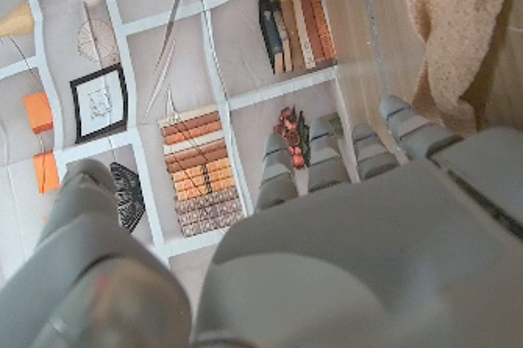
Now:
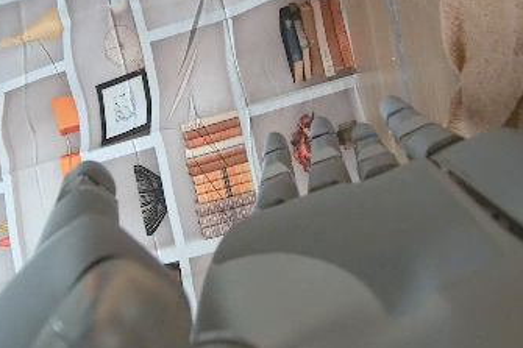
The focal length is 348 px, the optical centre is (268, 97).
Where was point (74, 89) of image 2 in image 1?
[46, 86]
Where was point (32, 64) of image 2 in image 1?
[2, 61]
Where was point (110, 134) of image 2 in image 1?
[85, 132]
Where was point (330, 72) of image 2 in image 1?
[310, 64]
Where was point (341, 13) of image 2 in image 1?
[321, 3]
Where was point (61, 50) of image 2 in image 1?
[33, 46]
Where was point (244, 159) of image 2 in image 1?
[224, 154]
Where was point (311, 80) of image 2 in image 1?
[291, 72]
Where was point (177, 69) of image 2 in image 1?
[154, 63]
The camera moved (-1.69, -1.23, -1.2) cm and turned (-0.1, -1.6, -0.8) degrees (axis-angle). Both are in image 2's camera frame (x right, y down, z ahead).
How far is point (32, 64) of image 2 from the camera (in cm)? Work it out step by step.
Same point in image 1: (2, 61)
Lens distortion: small
With the camera's turn undone = (2, 61) rotated by (0.1, 1.6, 0.8) degrees = (18, 58)
Shift in x = 18 - 32 = -14 px
Pixels from centre = 18 - 268 = -250 px
Depth = (focal length * move right - pixels from centre * move ahead) / shift = (348 * (-1.69) - (-250) * (-1.2)) / (-14) = (-588.12 - 300) / (-14) = -888.12 / (-14) = 63.4 cm
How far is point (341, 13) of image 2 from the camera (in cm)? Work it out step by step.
Same point in image 1: (321, 3)
Lens distortion: small, but non-square pixels can throw off triangulation
Depth by eye: about 59.0 cm
